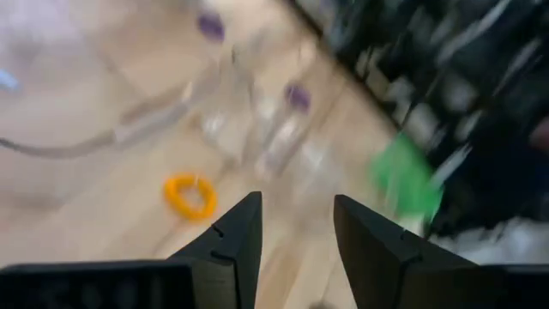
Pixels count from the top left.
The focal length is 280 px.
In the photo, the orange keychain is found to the left of the gripper.
